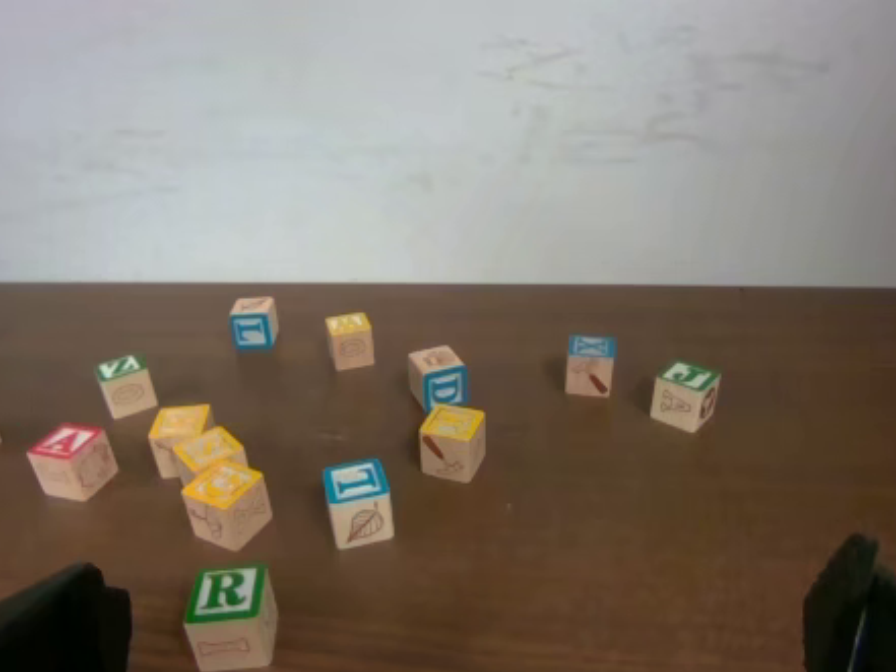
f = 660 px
### Which horizontal direction in the frame leads the cube near (70, 457) to the block near (228, 622)? Answer in JSON.
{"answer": "right"}

### To drag the block near (228, 622) across to the cube near (70, 457), does it go up or down in the image? Answer in JSON.
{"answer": "up"}

